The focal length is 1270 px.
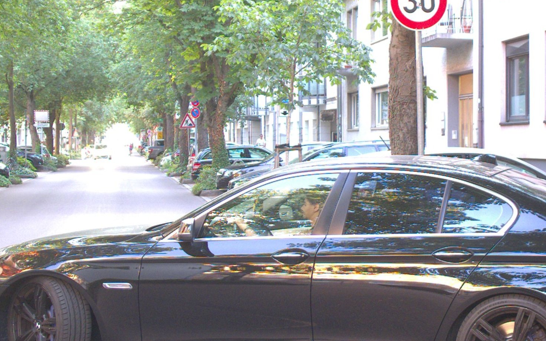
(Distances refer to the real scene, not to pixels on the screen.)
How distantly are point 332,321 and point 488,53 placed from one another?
25.4 metres

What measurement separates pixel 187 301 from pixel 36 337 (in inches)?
46.8

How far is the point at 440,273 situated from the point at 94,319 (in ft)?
7.28

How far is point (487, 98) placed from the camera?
32.1 metres

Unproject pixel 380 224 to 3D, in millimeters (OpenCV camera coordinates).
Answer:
(665, 335, 7902)

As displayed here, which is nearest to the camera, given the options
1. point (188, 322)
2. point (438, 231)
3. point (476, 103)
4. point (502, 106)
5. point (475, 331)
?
point (475, 331)

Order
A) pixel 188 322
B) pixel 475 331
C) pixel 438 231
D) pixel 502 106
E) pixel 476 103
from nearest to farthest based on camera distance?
pixel 475 331 → pixel 188 322 → pixel 438 231 → pixel 502 106 → pixel 476 103

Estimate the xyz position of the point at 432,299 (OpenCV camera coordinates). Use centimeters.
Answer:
(90, 73, 725)

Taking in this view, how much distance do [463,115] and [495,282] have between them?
1121 inches

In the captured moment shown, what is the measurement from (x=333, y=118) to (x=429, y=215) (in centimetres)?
5000

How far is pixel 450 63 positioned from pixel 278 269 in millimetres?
29373

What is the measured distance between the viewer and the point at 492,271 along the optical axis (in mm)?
7261

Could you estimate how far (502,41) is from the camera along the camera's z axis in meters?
30.7

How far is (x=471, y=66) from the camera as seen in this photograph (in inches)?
1336

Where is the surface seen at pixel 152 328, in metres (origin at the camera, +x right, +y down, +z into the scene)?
(-0.75, 0.97, 7.93)

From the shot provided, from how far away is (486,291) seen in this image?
7.26 metres

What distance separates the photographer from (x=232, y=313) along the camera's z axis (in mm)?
7627

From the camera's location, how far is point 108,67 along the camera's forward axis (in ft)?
255

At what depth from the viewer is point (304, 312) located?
7.59m

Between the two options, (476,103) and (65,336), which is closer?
(65,336)

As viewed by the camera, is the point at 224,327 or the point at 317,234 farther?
the point at 317,234

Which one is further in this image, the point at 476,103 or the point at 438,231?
the point at 476,103

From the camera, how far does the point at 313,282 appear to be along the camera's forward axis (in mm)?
7572
